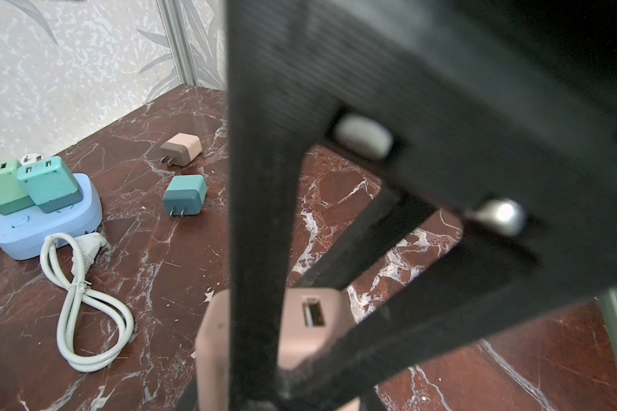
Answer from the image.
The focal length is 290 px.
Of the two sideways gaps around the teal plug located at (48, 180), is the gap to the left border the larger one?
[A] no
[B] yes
[A]
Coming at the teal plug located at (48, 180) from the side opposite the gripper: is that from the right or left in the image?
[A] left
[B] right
[A]
